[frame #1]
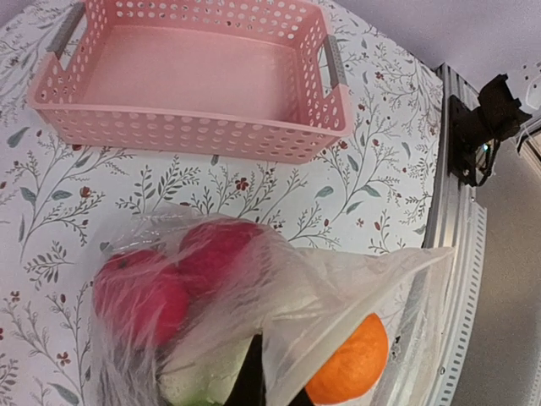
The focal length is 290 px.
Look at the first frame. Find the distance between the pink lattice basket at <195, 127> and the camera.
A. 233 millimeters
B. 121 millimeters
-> A
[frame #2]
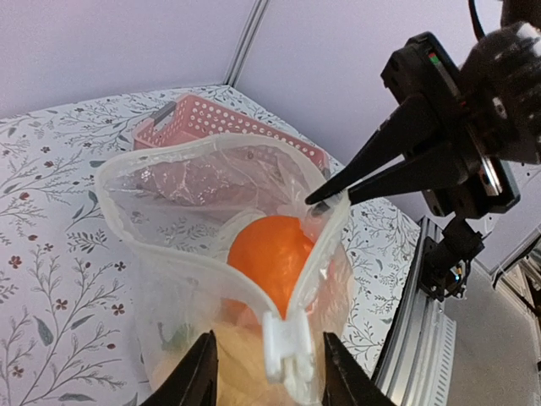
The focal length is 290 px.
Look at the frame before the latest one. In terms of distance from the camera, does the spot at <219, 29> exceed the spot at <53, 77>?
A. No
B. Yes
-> B
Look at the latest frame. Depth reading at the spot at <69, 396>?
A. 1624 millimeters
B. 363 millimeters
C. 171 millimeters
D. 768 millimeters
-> C
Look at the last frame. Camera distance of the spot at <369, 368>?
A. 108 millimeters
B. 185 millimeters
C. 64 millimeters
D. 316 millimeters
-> D
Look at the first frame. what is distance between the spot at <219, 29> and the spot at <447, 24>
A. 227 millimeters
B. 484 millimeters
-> B
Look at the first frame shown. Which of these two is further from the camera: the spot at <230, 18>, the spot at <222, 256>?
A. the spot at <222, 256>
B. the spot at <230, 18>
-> B
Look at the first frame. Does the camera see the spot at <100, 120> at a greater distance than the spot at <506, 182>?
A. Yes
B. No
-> B
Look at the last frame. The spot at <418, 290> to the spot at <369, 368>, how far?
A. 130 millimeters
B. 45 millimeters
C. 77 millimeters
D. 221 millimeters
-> D
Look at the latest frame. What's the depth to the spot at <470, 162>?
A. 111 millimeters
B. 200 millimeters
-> A
